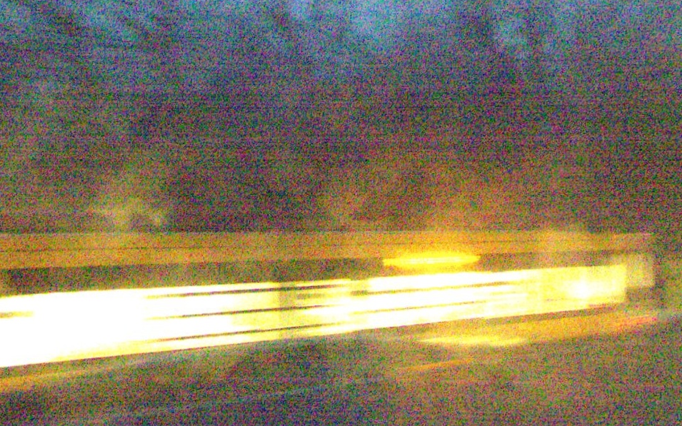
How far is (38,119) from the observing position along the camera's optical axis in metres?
31.2

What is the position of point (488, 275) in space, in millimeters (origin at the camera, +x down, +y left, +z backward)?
(1141, -2756, -14024)

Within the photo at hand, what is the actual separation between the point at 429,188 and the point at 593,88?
1363 centimetres

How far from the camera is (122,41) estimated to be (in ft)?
96.0

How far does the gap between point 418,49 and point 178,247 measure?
77.9 feet

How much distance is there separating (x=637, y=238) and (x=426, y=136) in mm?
15442

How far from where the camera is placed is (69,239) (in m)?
10.8

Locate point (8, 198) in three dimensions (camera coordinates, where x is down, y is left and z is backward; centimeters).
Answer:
(-21, 506, -1014)

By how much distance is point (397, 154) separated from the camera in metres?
34.3

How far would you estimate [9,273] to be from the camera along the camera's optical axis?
10.1 meters

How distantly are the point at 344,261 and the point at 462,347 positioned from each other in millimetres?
6785

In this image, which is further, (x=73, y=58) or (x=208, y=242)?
(x=73, y=58)

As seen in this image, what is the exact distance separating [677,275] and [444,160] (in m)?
22.1

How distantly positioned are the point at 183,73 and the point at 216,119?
4.49 m

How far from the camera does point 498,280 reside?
14.0m

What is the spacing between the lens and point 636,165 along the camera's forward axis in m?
43.4

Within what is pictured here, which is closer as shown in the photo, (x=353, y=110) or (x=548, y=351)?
(x=548, y=351)

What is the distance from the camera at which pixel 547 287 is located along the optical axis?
43.8ft

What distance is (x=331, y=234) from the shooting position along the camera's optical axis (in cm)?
1418

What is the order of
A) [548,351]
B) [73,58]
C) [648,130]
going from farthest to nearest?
[648,130] > [73,58] > [548,351]

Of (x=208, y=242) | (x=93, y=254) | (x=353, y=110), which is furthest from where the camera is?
(x=353, y=110)

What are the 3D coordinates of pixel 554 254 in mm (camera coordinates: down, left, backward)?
(972, -5190, -18325)
